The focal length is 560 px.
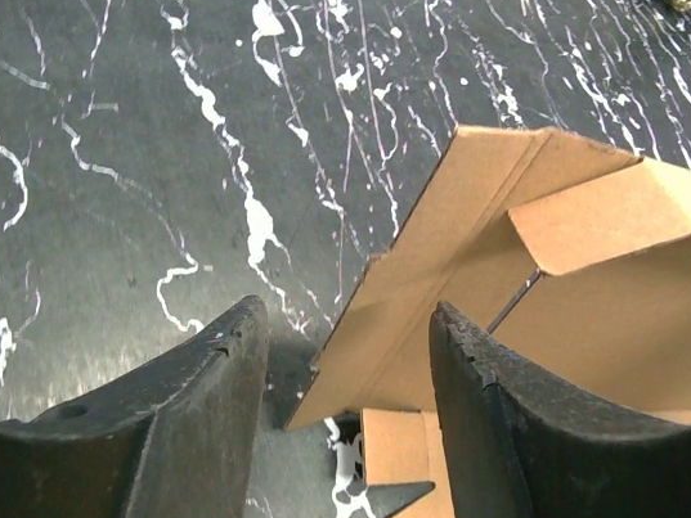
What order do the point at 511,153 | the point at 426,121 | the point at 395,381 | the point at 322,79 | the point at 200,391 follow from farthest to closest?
1. the point at 426,121
2. the point at 322,79
3. the point at 395,381
4. the point at 511,153
5. the point at 200,391

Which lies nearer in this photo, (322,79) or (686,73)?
(322,79)

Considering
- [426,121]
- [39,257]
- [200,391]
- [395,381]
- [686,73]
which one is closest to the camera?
[200,391]

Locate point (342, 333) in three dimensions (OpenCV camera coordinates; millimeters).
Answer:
(-1, 23, 172)

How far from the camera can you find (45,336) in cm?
17.4

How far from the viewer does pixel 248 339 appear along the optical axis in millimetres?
124

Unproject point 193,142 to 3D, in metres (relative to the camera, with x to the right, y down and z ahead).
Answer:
(-0.061, -0.047, 0.223)

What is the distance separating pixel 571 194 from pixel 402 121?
5.85 inches

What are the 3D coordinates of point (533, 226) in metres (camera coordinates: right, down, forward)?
(0.050, -0.009, 0.148)

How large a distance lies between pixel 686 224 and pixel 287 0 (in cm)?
21.6

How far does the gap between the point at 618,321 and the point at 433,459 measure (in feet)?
0.294

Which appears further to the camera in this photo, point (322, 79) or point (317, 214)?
point (322, 79)

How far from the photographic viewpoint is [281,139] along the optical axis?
24.4 centimetres

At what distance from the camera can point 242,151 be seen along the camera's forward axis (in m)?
0.232

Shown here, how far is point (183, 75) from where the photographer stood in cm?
23.1

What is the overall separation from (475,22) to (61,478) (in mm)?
361

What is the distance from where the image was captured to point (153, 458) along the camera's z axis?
0.219 ft

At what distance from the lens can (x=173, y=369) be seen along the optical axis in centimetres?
9.6

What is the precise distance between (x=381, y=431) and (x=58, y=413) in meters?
0.152

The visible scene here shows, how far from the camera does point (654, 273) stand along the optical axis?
19.1cm

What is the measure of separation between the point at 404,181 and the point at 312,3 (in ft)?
0.347

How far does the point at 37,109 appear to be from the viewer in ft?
0.647

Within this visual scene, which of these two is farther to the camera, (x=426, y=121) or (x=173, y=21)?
(x=426, y=121)
